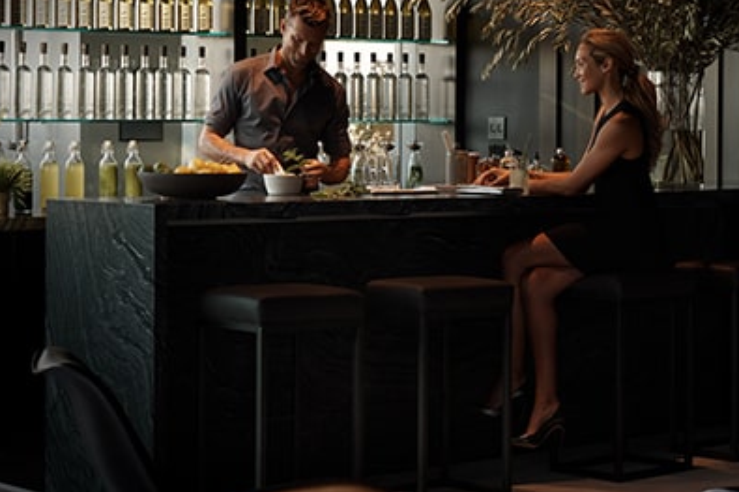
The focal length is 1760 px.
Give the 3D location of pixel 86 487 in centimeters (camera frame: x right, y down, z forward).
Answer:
(-101, 86, 630)

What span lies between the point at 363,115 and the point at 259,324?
368cm

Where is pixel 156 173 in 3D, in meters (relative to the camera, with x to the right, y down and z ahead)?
(-0.75, -0.26, 6.20)

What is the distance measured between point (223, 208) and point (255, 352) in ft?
1.95

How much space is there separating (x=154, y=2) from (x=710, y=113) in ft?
9.01

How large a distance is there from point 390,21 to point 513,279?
2.70 metres

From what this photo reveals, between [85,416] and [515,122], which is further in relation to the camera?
[515,122]

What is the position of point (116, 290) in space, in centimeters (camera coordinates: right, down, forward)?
(-88, 16, 614)

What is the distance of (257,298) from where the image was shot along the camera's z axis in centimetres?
576

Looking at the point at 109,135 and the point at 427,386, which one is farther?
the point at 109,135

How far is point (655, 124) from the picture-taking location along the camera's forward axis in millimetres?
6998

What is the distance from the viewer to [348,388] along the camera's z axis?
22.2 feet

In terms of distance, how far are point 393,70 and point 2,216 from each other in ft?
9.05

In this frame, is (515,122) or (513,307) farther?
(515,122)

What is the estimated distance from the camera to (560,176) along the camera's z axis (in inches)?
277

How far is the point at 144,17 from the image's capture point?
847 centimetres

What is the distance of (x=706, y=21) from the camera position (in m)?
7.85

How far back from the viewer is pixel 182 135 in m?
8.70

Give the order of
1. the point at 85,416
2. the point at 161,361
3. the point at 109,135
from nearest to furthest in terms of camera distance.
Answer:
the point at 85,416
the point at 161,361
the point at 109,135

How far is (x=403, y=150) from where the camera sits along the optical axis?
9.58m

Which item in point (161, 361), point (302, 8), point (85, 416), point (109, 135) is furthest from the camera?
point (109, 135)

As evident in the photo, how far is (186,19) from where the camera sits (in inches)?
338

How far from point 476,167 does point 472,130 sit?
179 centimetres
